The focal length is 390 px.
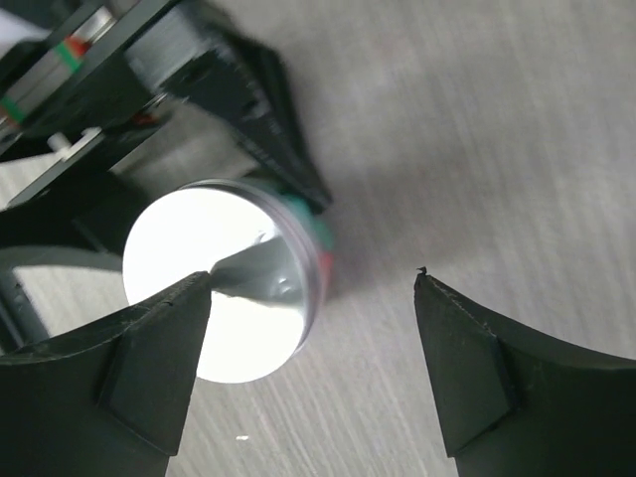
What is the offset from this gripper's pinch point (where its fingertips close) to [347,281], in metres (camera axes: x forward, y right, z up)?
(0.069, 0.018, -0.006)

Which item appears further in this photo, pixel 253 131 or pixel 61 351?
pixel 253 131

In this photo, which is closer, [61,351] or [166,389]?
[61,351]

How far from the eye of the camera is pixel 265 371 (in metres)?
0.157

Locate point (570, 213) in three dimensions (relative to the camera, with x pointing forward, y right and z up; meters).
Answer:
(0.193, 0.126, 0.013)

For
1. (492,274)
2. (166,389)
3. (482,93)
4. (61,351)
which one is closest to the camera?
(61,351)

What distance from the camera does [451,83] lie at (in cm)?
18.6

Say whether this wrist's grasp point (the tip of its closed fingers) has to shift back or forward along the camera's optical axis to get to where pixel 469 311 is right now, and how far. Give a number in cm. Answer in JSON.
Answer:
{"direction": "back", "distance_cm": 4.5}

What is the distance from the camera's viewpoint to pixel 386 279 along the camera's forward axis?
0.215 meters

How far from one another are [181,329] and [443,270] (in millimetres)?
142

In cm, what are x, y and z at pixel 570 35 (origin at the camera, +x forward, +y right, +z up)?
(17.5, 11.4, 9.2)

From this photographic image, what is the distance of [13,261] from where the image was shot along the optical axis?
0.146 metres

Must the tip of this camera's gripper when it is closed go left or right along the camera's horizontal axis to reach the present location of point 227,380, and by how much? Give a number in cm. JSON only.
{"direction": "left", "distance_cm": 3.6}

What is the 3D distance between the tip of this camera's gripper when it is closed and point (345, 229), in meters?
0.068

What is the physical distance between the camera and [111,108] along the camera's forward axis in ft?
0.417

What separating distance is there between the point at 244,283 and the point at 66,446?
85 mm

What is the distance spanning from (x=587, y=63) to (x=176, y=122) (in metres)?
0.204

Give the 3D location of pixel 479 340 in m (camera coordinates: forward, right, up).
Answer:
(0.092, 0.038, -0.024)

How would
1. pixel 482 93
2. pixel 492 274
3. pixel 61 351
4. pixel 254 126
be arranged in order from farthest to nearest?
pixel 492 274 → pixel 482 93 → pixel 254 126 → pixel 61 351

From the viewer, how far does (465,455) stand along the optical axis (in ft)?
0.328

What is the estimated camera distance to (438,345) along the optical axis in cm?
12.2

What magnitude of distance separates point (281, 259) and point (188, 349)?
44mm

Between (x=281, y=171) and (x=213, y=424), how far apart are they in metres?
0.186

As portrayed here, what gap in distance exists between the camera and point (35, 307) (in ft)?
0.825

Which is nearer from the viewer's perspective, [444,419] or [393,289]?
[444,419]

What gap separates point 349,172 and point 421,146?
3.9 centimetres

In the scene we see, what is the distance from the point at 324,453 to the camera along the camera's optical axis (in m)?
0.249
